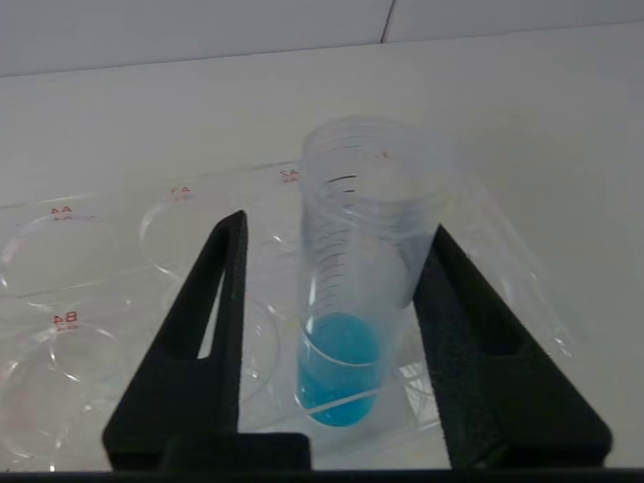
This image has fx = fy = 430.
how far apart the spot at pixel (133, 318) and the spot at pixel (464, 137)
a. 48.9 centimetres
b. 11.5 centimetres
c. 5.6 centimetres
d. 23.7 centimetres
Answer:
d
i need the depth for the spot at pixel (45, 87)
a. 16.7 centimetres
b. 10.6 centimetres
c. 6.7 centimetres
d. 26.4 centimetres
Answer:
d
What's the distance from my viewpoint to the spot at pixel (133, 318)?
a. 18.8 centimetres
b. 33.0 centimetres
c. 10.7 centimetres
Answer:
a
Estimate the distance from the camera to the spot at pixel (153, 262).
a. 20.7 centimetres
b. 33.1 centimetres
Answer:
a
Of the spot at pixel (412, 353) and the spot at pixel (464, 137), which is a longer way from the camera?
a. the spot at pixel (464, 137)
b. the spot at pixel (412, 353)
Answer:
a
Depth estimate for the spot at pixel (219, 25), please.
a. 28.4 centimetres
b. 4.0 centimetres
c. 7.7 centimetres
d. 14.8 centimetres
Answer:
a
